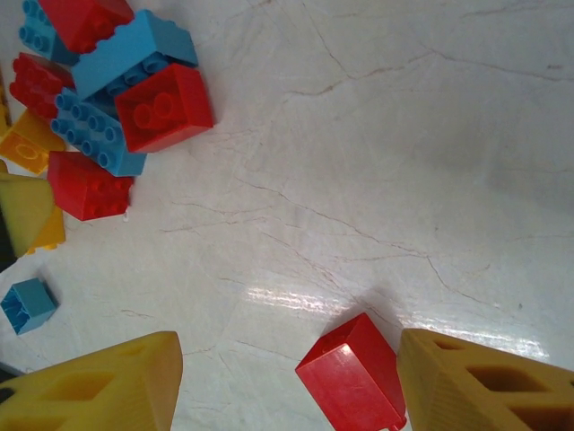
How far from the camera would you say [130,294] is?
25.0 centimetres

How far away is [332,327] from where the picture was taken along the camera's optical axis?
0.600ft

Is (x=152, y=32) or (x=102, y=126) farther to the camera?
(x=102, y=126)

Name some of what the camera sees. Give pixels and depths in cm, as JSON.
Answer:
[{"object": "lone red brick", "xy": [354, 378], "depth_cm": 14.8}]

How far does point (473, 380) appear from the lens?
0.06 meters

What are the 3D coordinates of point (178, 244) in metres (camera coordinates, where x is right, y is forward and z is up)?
(-0.065, 0.222, -0.018)

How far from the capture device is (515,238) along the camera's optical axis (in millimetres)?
140

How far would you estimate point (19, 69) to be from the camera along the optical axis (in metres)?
0.23

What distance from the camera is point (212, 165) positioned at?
0.20 metres

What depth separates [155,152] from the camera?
0.718ft

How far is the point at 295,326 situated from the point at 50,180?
0.18 meters

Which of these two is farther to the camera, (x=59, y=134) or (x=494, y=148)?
(x=59, y=134)

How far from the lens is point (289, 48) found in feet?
0.56

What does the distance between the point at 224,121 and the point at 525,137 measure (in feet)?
0.46

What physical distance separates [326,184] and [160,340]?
112mm

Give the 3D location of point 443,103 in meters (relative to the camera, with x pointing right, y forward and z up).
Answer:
(0.066, 0.145, 0.047)

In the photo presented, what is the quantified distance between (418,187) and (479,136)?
31mm

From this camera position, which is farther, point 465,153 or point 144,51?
point 144,51
